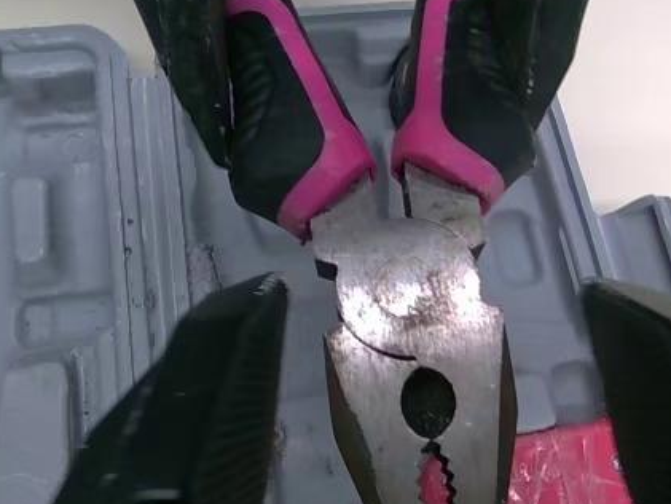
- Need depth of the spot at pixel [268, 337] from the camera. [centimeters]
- roughly 9.6 centimetres
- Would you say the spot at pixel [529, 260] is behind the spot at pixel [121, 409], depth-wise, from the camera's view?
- yes
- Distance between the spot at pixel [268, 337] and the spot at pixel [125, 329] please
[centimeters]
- roughly 7.5 centimetres
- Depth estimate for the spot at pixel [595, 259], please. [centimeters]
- roughly 17.4 centimetres
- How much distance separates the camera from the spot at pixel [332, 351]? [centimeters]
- roughly 8.5 centimetres
